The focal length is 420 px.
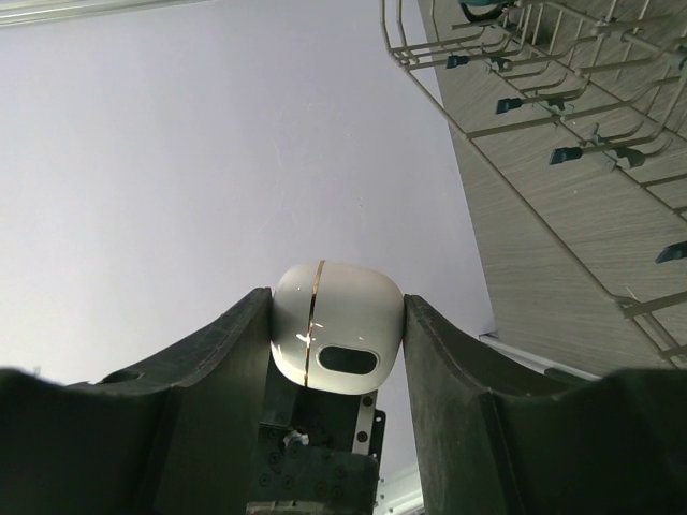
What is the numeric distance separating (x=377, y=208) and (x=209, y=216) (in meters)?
0.298

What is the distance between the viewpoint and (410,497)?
0.730m

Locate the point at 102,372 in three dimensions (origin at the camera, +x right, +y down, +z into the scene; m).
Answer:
(-0.409, 0.195, 0.702)

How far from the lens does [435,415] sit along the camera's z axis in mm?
90

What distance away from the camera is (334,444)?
0.769 ft

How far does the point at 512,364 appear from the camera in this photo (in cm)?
8.7

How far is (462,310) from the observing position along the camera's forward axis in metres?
0.790

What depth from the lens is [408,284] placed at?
0.777m

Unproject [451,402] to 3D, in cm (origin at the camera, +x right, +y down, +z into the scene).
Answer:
(1.9, 2.7, 7.6)

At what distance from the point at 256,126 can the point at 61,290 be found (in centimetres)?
43.0

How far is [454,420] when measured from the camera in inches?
2.92

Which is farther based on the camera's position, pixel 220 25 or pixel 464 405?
pixel 220 25

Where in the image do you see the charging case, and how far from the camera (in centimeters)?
(336, 327), 13.2 centimeters

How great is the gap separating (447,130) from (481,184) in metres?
0.186

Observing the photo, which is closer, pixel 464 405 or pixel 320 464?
pixel 464 405

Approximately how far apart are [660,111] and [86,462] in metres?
0.428

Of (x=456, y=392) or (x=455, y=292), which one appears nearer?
(x=456, y=392)

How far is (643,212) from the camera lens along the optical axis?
1.232ft
